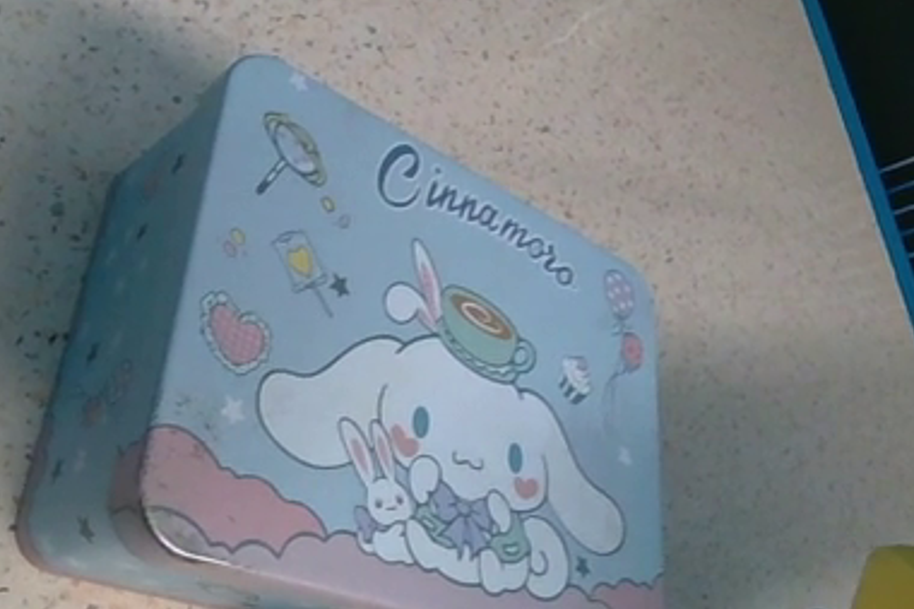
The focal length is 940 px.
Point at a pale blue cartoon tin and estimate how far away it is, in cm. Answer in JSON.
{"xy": [357, 386], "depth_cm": 22.9}
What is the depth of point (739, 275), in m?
0.537
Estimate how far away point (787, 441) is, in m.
0.511
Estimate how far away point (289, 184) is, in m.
0.236
